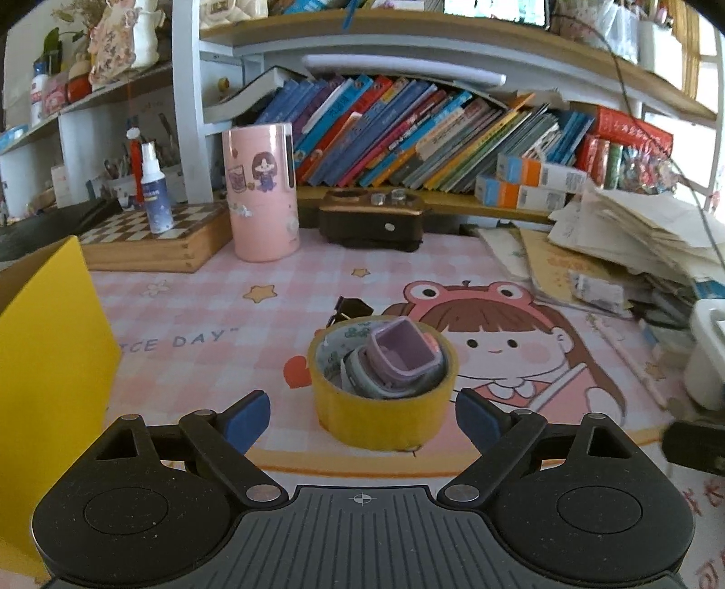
8.7 inches — is the spot at 476,198 closer than that to the camera? Answer: Nope
Quick one: how much further out is the spot at 546,124 than the spot at 176,100? Use inches. Digits only. Answer: 2.4
What distance separates the spot at 436,519 from the spot at 349,274? Use inches. Digits only. Answer: 12.5
From where this photo was taken, how far away is the spot at 460,348? Use inches. Digits only. Answer: 10.3
I want the one farther from the camera, the spot at 436,519 or the spot at 492,454. Answer: spot at 492,454
I want to know how far the spot at 349,274 is from the camera. Use inches. Digits only. Answer: 14.1
Distance from the spot at 176,100 to the spot at 546,124? Use inches. Digits only. Answer: 22.6
